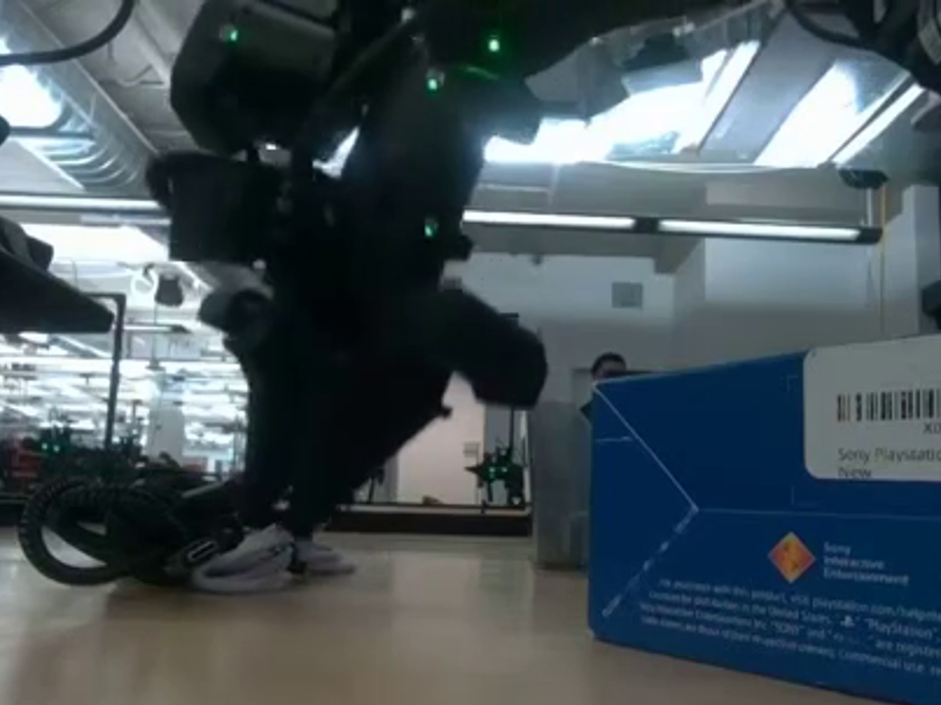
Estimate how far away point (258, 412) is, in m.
0.329
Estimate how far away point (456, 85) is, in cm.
32.0
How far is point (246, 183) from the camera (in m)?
0.257
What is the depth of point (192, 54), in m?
0.315
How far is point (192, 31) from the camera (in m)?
0.313
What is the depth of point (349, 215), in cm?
29.6
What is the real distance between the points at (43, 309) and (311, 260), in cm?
15.6
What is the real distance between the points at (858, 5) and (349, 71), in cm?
26.5
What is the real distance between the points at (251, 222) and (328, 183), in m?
0.030
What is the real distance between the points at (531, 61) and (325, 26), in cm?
10.0
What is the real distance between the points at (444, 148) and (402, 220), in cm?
3.7
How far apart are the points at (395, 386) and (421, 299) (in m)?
0.046
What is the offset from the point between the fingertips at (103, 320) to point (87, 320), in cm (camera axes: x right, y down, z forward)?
-0.4, 0.1, -0.6
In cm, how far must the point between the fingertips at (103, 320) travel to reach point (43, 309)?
2.5
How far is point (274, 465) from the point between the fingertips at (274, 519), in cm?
2.7
